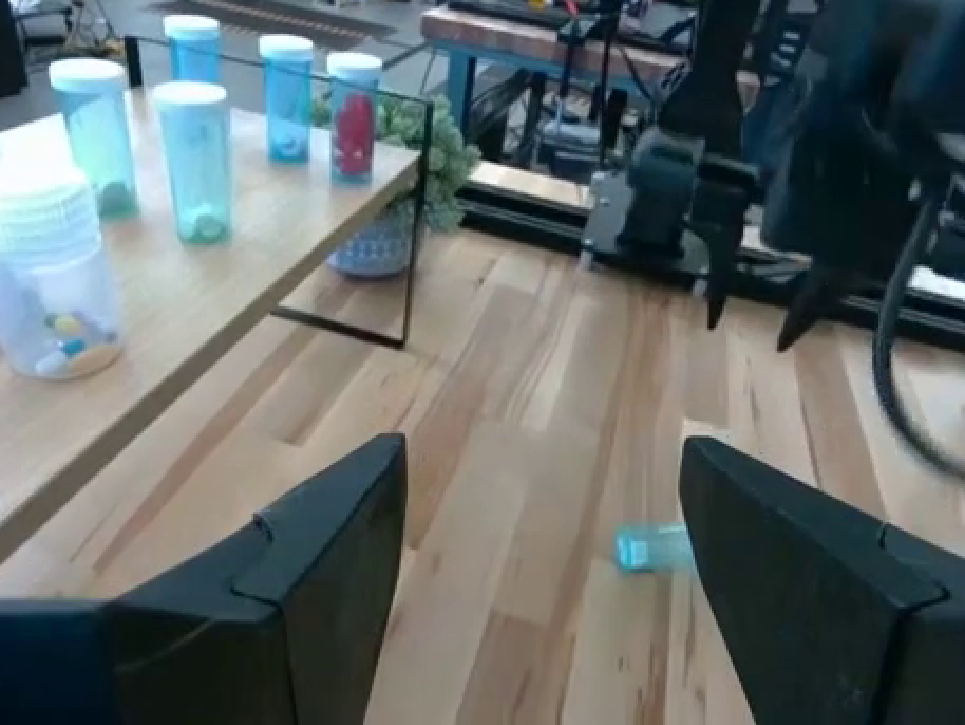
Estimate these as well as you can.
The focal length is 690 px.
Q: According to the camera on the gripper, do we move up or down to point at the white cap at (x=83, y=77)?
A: up
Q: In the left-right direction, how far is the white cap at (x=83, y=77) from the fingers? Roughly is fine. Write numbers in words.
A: left by seven inches
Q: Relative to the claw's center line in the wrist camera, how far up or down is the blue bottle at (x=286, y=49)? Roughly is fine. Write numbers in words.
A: up by three inches
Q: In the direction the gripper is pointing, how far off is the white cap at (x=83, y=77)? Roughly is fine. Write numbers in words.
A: eight inches
